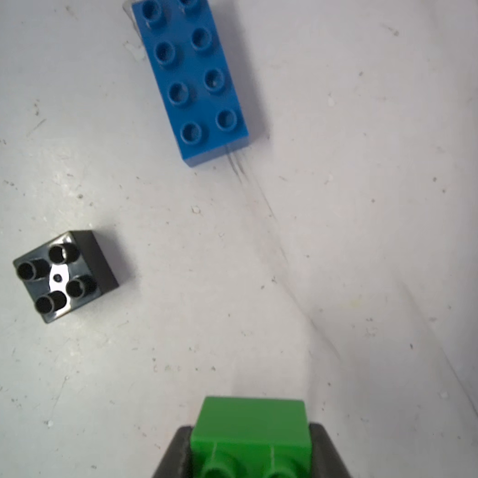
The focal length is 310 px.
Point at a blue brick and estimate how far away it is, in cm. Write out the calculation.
Location: (177, 25)
Opposite edges: (158, 86), (227, 63)
Size in the image = sqrt((227 - 158)**2 + (86 - 63)**2) = 73 px
Actual size ~ 3.1 cm
Distance from the camera = focal length * actual size / size in the image = 310 * 3.1 / 73 = 13.2 cm
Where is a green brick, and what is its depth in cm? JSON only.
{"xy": [250, 435], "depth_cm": 7.7}
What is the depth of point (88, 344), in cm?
16.8
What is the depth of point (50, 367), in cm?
16.9
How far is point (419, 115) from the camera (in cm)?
15.4
